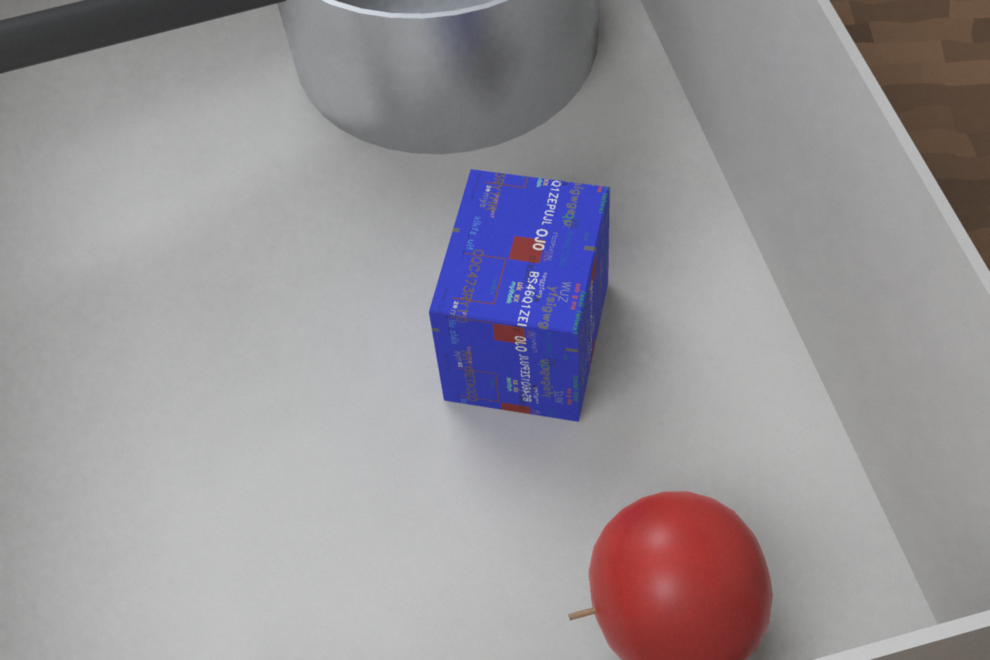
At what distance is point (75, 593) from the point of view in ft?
1.877

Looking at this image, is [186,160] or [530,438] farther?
[186,160]

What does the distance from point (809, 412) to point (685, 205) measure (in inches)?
4.98

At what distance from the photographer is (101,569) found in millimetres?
577

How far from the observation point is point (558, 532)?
57.5cm

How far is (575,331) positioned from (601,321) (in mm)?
90

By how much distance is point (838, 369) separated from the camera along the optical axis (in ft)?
1.917

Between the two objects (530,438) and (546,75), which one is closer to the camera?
(530,438)

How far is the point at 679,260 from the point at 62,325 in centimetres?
29.4

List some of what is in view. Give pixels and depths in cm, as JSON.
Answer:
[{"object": "box", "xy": [522, 294], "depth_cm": 55.7}]

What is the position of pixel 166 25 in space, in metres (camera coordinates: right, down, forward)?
(-0.150, -0.140, 0.627)

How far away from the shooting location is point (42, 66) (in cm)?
74.9

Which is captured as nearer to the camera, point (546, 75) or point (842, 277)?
point (842, 277)

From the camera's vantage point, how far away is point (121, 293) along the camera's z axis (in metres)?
0.659

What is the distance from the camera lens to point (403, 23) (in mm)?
620

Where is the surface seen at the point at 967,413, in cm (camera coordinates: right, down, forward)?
(16.1, 2.8, 46.6)

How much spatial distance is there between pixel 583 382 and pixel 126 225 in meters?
0.249

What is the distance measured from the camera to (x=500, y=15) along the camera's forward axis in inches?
24.61
